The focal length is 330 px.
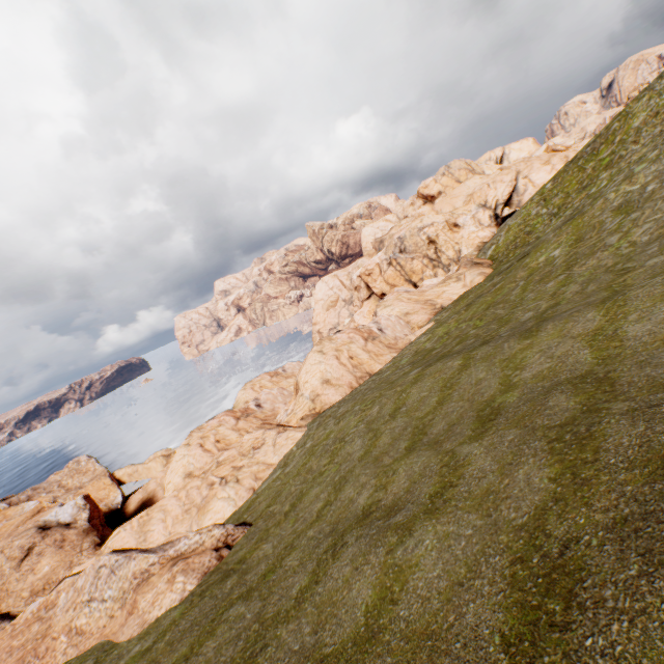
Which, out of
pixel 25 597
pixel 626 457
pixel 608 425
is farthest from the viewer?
pixel 25 597

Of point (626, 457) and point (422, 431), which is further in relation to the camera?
point (422, 431)

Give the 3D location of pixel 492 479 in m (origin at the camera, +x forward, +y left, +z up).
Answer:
(7.49, -3.62, -3.33)

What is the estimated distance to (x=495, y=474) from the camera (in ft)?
24.8

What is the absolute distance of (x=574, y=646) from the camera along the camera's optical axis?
354 cm

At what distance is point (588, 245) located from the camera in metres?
22.2

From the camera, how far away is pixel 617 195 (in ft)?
79.8

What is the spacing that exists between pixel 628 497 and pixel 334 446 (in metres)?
15.5

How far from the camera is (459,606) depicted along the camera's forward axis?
5.23m

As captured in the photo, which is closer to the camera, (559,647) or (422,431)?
(559,647)

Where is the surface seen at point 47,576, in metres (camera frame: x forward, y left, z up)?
(27.77, 23.82, -20.43)

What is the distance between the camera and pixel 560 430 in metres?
7.39

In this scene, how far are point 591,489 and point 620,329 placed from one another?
315 inches

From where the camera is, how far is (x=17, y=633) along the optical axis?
17.0m

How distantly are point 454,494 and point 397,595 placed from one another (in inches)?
101

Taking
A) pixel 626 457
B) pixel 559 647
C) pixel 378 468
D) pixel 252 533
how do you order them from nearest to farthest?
pixel 559 647 < pixel 626 457 < pixel 378 468 < pixel 252 533

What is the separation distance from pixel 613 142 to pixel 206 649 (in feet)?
208

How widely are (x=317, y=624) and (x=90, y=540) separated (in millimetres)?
34038

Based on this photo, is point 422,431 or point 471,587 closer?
point 471,587

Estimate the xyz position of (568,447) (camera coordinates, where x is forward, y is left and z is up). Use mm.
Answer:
(6680, -4749, -2327)

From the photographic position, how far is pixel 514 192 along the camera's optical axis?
6462 cm

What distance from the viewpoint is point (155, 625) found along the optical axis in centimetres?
1280

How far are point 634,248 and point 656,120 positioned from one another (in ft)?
121
